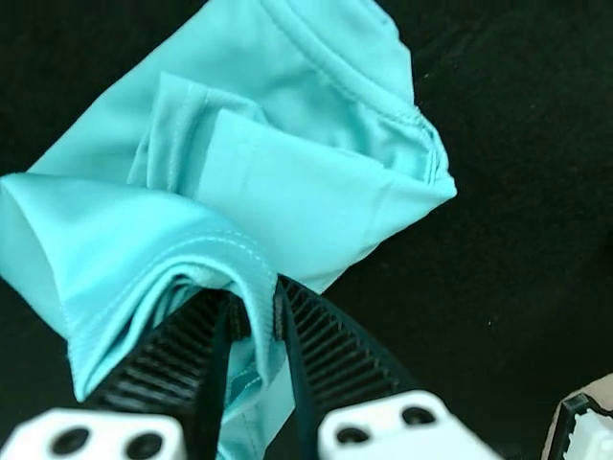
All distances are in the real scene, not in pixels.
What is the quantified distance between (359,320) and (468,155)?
0.087 meters

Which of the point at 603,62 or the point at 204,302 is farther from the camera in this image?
the point at 603,62

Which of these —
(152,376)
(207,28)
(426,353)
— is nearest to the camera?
(152,376)

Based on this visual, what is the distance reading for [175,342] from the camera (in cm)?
9.7

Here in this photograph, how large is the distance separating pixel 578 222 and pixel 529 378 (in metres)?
0.079

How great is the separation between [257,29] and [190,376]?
117 millimetres

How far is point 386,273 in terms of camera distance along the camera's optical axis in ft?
0.645

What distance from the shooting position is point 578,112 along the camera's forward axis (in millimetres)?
177

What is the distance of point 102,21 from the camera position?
165 mm

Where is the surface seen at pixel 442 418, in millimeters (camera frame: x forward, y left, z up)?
(77, -26, -34)

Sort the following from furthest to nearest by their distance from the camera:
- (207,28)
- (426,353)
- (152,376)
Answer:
(426,353)
(207,28)
(152,376)

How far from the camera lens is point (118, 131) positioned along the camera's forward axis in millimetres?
163

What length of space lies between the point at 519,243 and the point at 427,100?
7.6 centimetres

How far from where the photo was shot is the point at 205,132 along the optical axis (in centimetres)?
15.4

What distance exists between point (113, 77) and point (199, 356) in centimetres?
12.5

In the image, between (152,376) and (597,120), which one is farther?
(597,120)

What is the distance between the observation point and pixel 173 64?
154 mm

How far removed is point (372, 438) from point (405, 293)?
0.131m

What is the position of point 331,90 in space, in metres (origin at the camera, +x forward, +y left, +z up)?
(0.158, -0.013, 0.048)

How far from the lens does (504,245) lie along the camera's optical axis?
0.633 ft

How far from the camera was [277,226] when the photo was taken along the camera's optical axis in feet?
0.528

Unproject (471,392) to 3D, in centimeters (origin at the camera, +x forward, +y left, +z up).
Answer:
(21.4, -8.6, -8.3)

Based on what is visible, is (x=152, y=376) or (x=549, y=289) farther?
(x=549, y=289)
